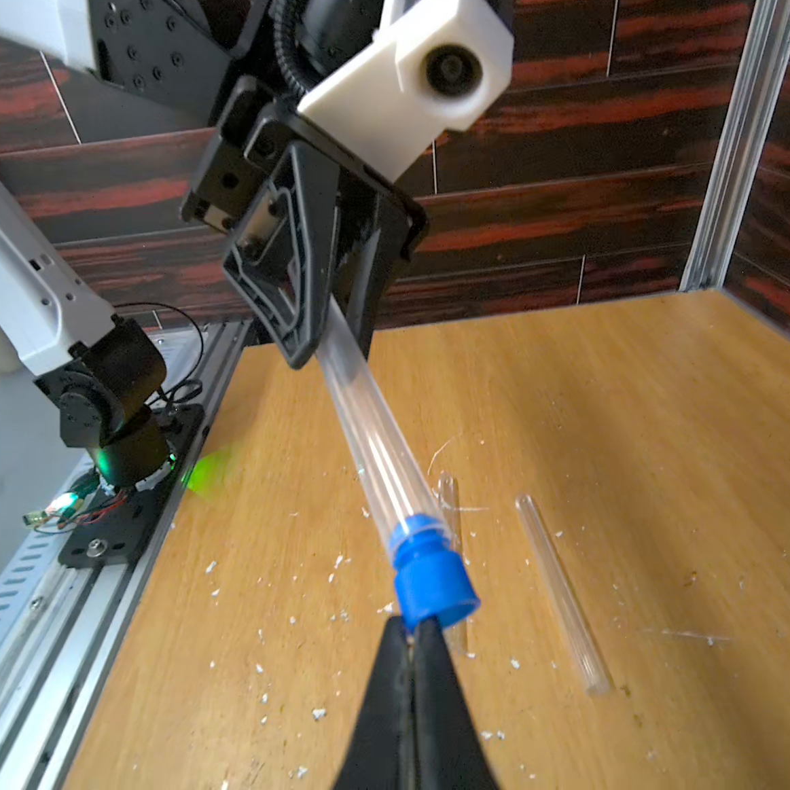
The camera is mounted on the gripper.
Input: how far do my fingers have to go to hit the stubby blue stopper, each way
I need it in centimeters. A rough figure will do. Positive means right and down and forward.
Output: [+1, -1, +0]
